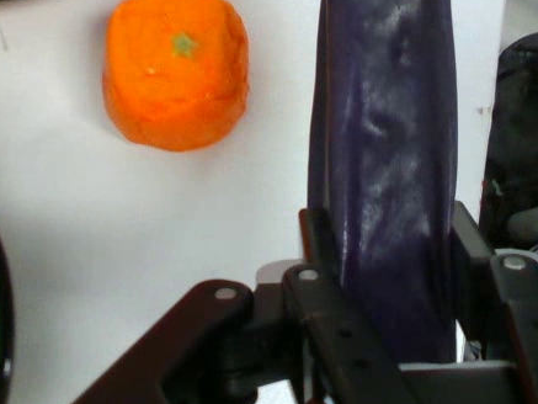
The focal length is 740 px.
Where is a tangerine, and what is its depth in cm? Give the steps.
Pixel: (175, 67)
Endpoints: (105, 69), (248, 69)
Size in pixels = 248 - 105 = 143 px
Real size ~ 5.2 cm
Distance = focal length * real size / size in pixels = 740 * 5.2 / 143 = 26.9 cm
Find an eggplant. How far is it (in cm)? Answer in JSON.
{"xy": [387, 138], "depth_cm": 18.2}
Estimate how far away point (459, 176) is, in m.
0.317
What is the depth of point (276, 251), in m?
0.303
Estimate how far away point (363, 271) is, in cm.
17.9
